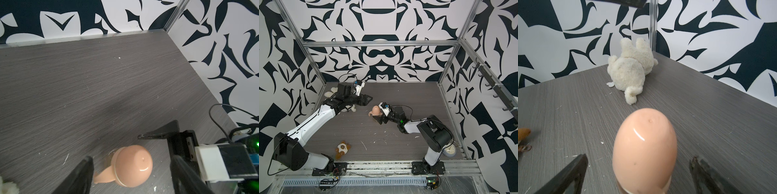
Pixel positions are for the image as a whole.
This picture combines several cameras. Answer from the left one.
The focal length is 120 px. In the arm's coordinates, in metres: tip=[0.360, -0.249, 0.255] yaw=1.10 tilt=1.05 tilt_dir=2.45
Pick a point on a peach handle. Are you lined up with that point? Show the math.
Peach handle: at (104, 175)
Going straight down, the gripper lands at: (94, 168)
Offset right in the picture: about 0.009 m
Offset up in the picture: about -0.011 m
Picture right, in the arm's axes = (cos(yaw), sin(yaw)) = (cos(1.10), sin(1.10)) = (0.454, 0.891)
Picture up, in the arm's axes = (-sin(yaw), cos(yaw)) = (-0.891, 0.454)
Move = offset right * picture right + offset up * picture up = 0.009 * (0.454, 0.891) + (-0.011) * (-0.891, 0.454) = (0.014, 0.003) m
Goal = tip + move = (0.360, -0.249) + (0.014, 0.003) = (0.374, -0.246) m
Distance to move = sqrt(0.014^2 + 0.003^2) = 0.014 m
Lined up (within 0.02 m)? 0.014 < 0.02, so yes
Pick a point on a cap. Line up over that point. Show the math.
Cap: at (132, 165)
Going straight down, the gripper lands at: (94, 168)
Offset right in the picture: about 0.043 m
Offset up in the picture: about 0.002 m
Picture right, in the arm's axes = (cos(yaw), sin(yaw)) = (cos(1.10), sin(1.10)) = (0.454, 0.891)
Picture up, in the arm's axes = (-sin(yaw), cos(yaw)) = (-0.891, 0.454)
Move = offset right * picture right + offset up * picture up = 0.043 * (0.454, 0.891) + 0.002 * (-0.891, 0.454) = (0.018, 0.039) m
Goal = tip + move = (0.360, -0.249) + (0.018, 0.039) = (0.378, -0.210) m
Distance to move = sqrt(0.018^2 + 0.039^2) = 0.043 m
Lined up already (within 0.02 m)? 0.043 >= 0.02, so no
